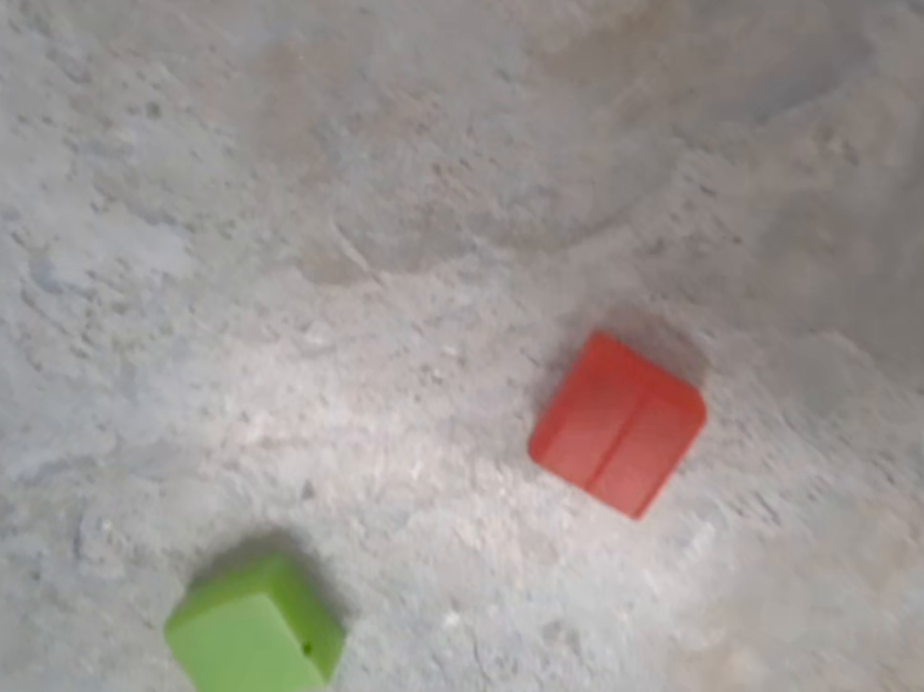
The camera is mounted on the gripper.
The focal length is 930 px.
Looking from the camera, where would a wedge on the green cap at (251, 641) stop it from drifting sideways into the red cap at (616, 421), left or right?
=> right
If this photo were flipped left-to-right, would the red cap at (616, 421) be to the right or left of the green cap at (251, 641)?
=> left
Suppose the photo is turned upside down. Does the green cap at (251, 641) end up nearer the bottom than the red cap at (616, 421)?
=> no
